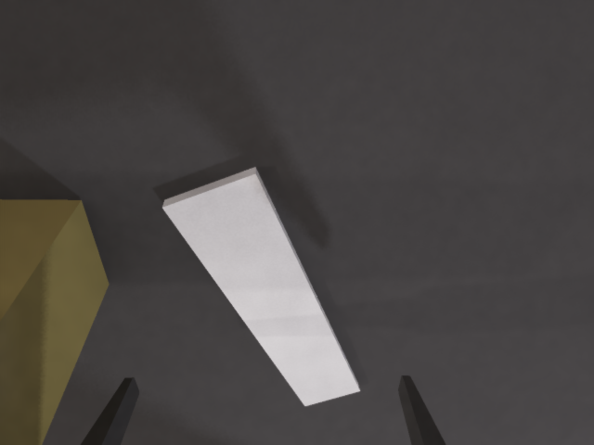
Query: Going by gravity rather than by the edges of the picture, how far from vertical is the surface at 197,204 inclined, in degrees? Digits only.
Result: 90
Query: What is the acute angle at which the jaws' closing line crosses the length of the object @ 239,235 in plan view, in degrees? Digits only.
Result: 71
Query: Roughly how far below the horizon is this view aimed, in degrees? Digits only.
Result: 53
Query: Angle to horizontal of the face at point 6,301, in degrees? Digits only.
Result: 90
